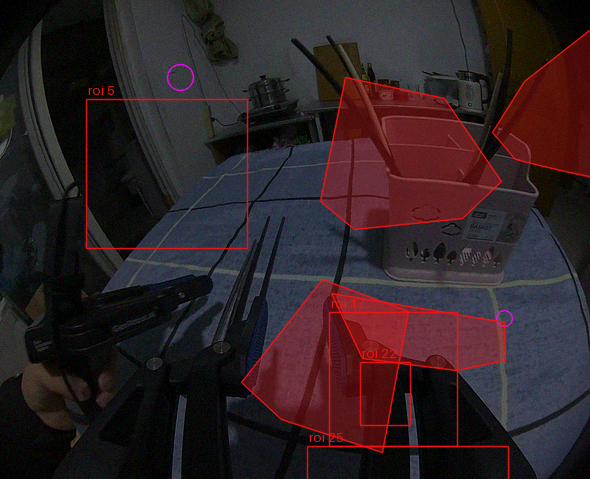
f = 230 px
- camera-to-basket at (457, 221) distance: 14.9 cm
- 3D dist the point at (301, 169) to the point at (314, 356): 38.7 cm
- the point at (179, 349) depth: 20.4 cm
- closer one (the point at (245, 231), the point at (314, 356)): the point at (314, 356)
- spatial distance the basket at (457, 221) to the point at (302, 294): 16.3 cm
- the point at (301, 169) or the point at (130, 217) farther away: the point at (130, 217)
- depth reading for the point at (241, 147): 144.8 cm
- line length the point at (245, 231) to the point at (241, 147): 133.2 cm
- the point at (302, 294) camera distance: 22.7 cm
